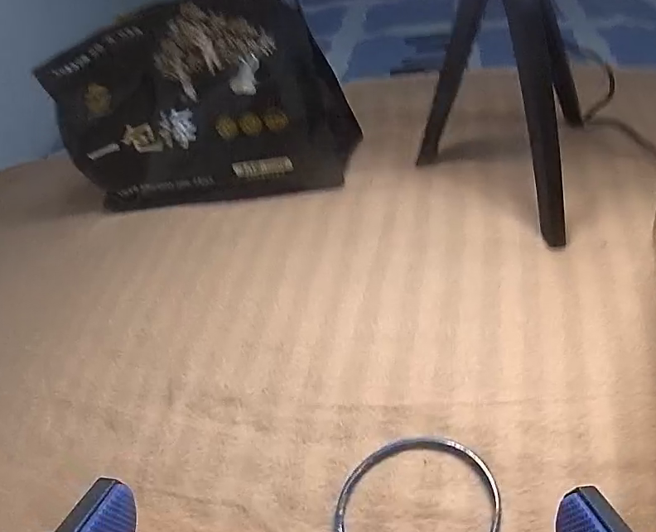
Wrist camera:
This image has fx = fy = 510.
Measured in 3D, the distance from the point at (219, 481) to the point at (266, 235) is seven inches.
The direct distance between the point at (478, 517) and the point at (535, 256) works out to six inches.
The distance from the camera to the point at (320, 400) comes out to ten inches.
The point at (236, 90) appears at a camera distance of thirteen inches.
